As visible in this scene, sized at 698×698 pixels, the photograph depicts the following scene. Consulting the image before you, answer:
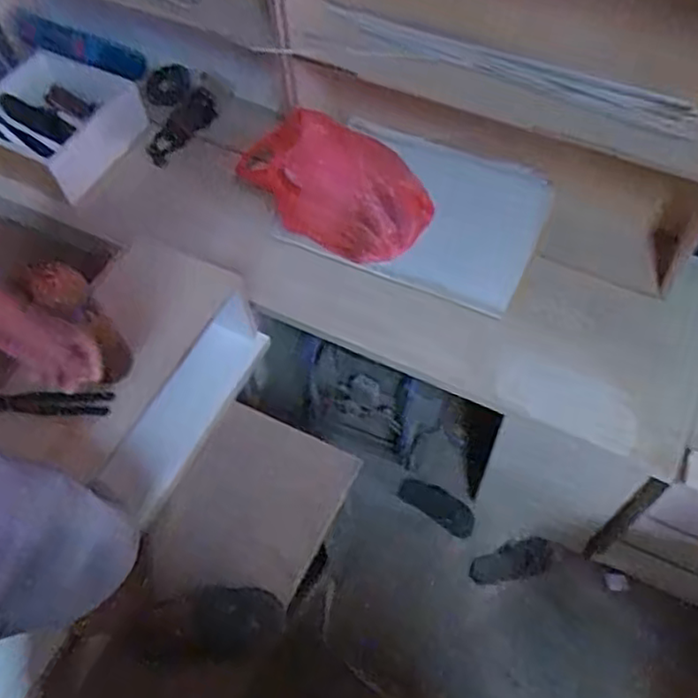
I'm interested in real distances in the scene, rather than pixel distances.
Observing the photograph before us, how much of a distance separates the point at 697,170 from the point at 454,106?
1.727 feet

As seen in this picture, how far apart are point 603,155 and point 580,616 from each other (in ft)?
4.151

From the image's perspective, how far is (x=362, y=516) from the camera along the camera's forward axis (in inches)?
85.57

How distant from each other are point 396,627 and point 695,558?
33.46 inches

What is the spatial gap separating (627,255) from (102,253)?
1.384 meters

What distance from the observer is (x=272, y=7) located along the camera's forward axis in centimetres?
151.7

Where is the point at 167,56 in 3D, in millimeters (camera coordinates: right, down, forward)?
(-503, -809, 1904)

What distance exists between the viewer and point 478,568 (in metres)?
2.058

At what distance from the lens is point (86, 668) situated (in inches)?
49.95

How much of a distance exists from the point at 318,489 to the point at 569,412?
569 mm

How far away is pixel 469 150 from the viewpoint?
162.7 centimetres

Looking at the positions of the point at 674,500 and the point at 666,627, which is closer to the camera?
the point at 674,500

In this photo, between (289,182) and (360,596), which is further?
(360,596)

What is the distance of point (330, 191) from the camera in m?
1.578

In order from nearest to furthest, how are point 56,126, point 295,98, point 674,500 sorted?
point 674,500, point 295,98, point 56,126

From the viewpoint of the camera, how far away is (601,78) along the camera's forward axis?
134.7 cm

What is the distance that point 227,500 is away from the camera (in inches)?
58.10

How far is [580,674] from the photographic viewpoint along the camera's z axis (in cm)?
188.2

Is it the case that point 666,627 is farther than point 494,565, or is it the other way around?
point 494,565

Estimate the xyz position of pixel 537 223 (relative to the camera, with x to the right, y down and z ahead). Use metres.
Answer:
(0.449, -0.300, 1.638)

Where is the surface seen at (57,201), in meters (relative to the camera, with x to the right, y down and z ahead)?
(-0.827, -0.418, 1.952)

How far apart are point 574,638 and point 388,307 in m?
1.084

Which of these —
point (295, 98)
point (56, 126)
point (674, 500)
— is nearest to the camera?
point (674, 500)
